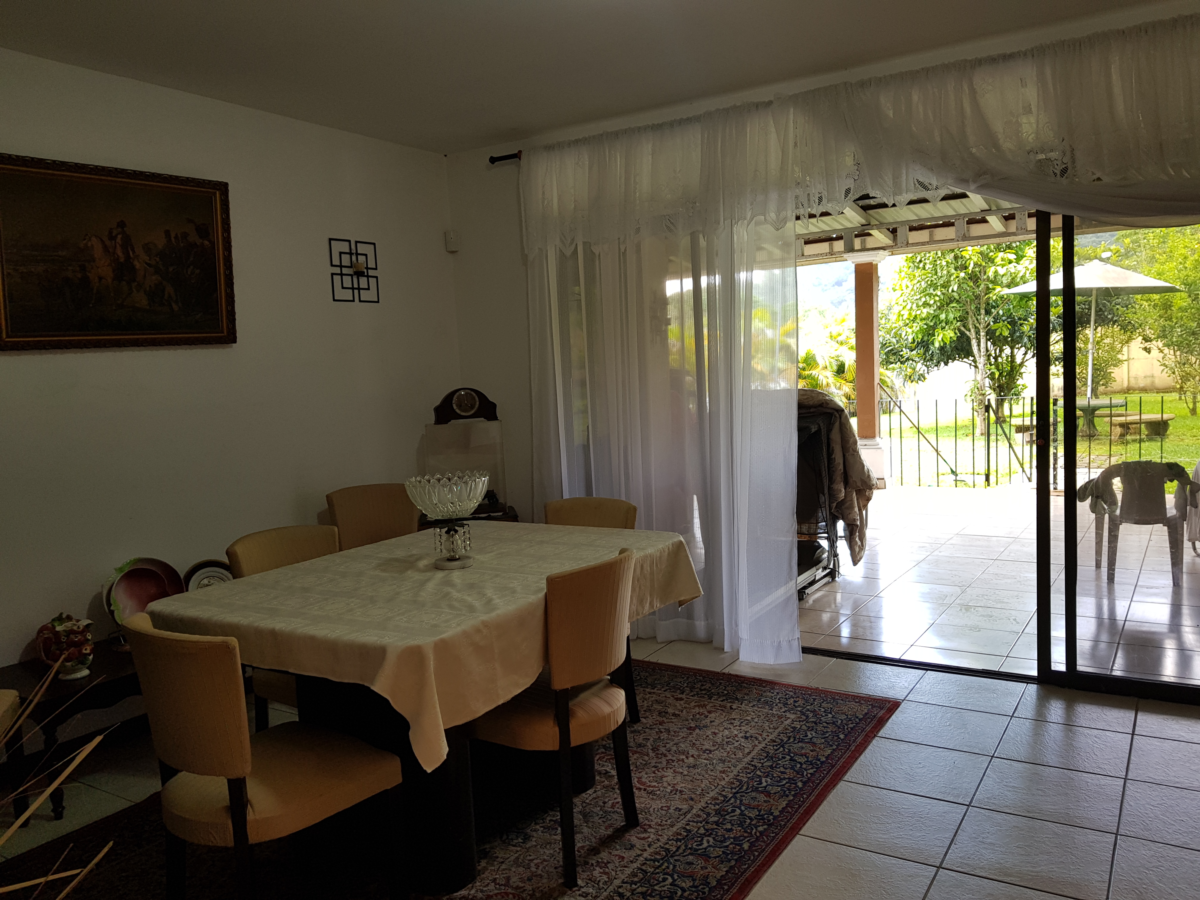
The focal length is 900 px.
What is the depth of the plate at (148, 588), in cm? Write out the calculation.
Endpoints: (105, 608), (177, 570)
Actual size ≈ 32.0 cm
Apparent size = √((177 − 105)² + (608 − 570)²) = 81 px
Depth = focal length × actual size ÷ apparent size = 900 × 32.0 ÷ 81 = 355.6 cm
